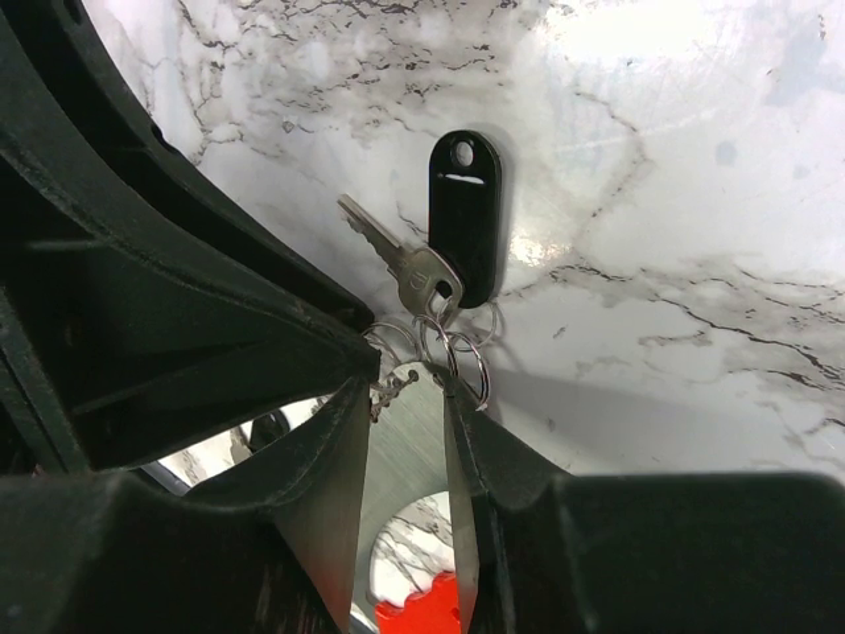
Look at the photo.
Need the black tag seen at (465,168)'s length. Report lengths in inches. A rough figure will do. 2in
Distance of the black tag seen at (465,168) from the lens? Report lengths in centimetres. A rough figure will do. 13cm
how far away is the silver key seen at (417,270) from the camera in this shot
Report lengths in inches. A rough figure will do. 6in
